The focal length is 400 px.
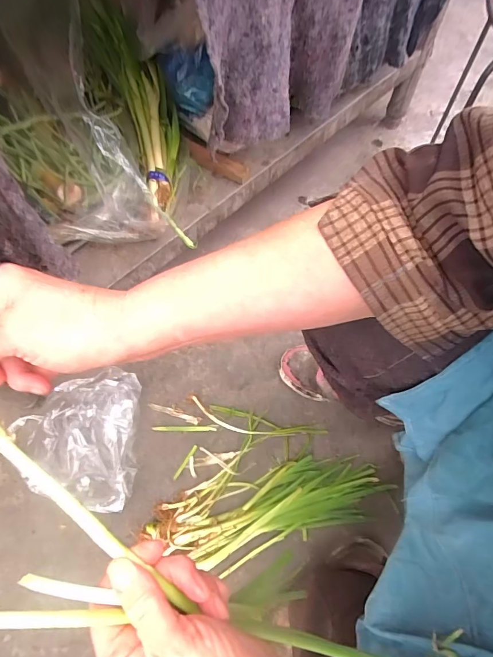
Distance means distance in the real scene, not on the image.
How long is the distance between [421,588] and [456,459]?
0.116 m

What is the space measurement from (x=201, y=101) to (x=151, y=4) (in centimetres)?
13.1

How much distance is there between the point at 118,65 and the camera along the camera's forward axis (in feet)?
2.284

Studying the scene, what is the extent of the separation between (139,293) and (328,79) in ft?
1.939

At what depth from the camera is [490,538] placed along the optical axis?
0.299 metres

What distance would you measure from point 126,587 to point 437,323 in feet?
0.811

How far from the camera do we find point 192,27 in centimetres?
60.4

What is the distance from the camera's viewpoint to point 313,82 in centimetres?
66.2

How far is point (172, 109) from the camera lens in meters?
0.710

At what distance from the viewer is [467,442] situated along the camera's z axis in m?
0.328

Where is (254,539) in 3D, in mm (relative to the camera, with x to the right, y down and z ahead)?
(14, 358, 641)

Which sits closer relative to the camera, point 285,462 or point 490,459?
point 490,459

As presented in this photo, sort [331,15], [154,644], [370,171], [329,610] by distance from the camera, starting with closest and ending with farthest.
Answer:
1. [154,644]
2. [370,171]
3. [329,610]
4. [331,15]

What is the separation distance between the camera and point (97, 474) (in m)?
0.666

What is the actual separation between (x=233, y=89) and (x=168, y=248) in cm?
25.3

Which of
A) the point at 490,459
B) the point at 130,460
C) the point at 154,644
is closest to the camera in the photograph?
the point at 154,644

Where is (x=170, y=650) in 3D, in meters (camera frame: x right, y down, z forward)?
(-0.035, 0.149, 0.170)

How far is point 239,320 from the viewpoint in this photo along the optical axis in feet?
0.822

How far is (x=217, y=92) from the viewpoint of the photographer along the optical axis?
539 millimetres

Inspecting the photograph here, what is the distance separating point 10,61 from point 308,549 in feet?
3.058

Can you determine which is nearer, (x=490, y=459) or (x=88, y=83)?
(x=490, y=459)

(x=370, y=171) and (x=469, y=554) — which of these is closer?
(x=370, y=171)

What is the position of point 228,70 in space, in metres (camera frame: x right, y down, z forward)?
(-0.024, -0.335, 0.548)
